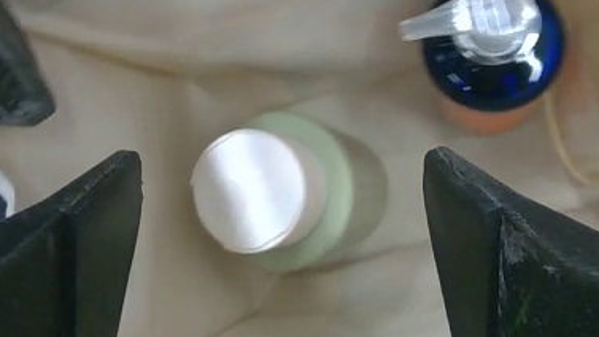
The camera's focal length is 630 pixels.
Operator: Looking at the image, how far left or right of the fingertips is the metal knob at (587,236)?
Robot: not in the image
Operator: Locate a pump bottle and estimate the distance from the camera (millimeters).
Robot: (493,40), 203 millimetres
